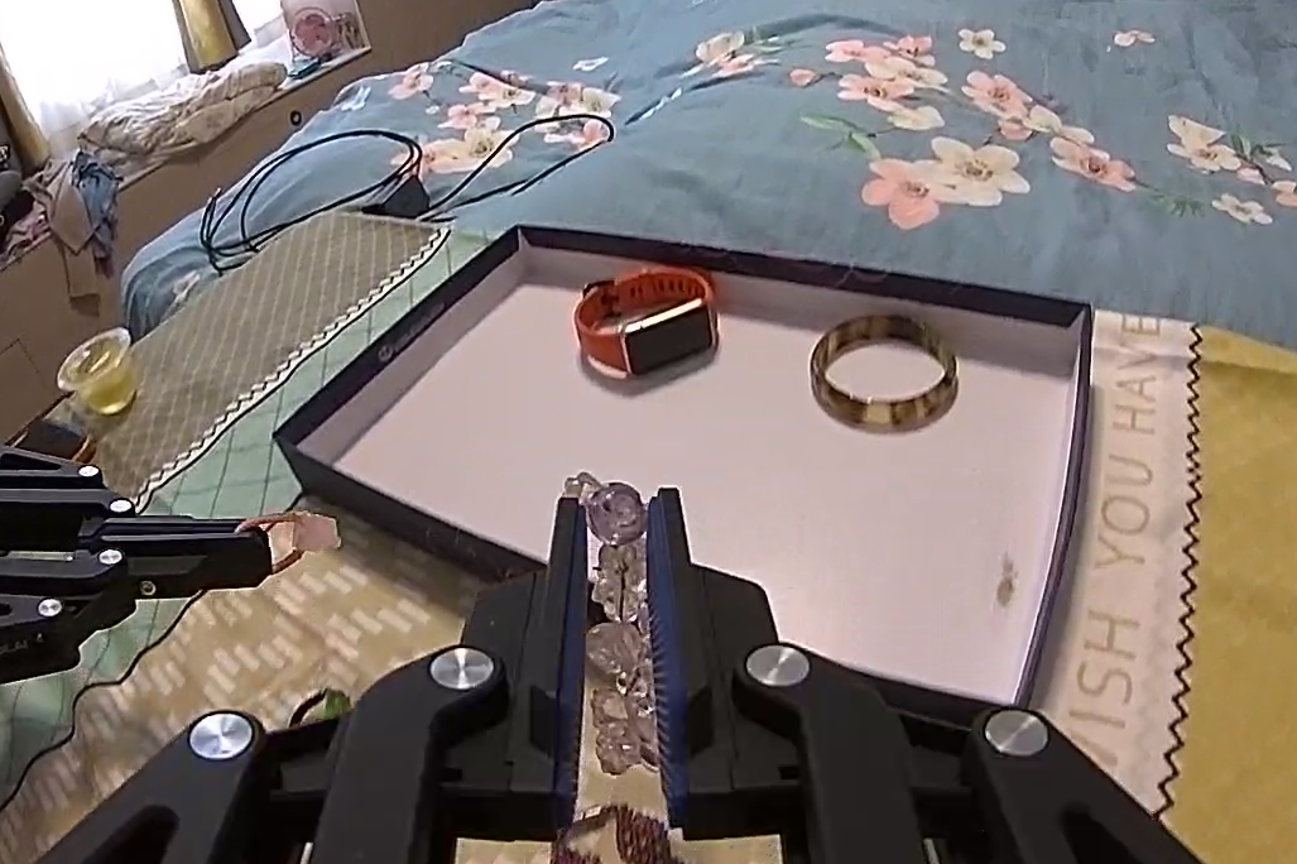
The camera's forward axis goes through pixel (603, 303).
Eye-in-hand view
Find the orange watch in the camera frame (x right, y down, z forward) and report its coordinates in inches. (0.9, -0.2, 13.2)
